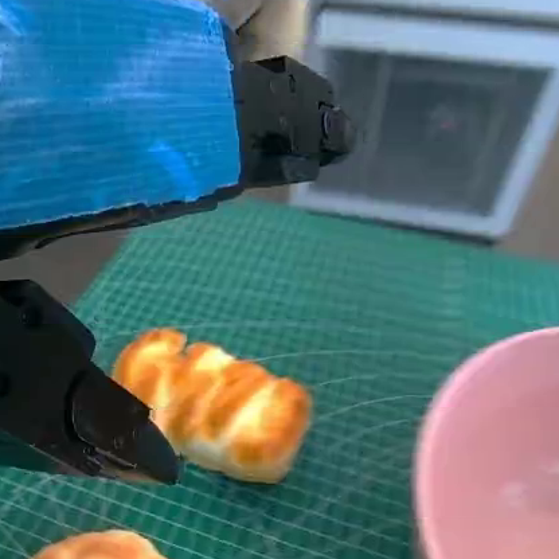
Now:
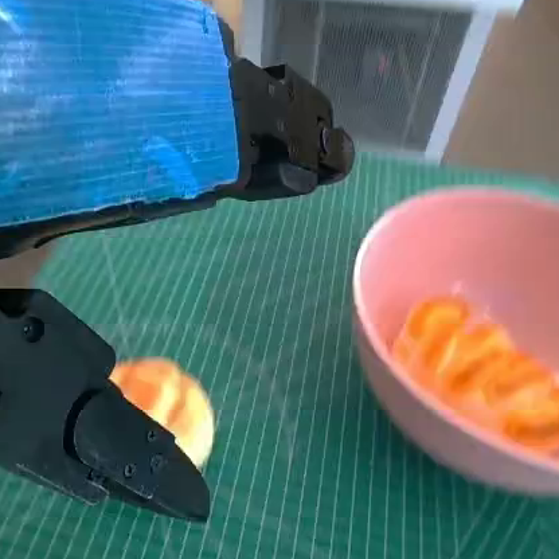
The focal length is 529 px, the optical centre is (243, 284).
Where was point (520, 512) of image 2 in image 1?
out of view
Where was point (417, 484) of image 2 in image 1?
out of view
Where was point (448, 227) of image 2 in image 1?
[532, 365]
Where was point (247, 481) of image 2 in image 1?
out of view
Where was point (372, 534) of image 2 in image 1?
out of view
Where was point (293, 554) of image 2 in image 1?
out of view
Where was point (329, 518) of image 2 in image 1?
out of view
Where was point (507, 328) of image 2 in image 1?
out of view
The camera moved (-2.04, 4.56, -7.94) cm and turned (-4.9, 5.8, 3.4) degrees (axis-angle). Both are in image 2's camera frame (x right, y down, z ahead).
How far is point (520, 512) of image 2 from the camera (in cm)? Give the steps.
Match in image 1: out of view, so can't triangulate
Depth: about 29.8 cm
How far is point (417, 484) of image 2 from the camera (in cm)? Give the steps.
Match in image 1: out of view, so can't triangulate
Depth: about 30.7 cm
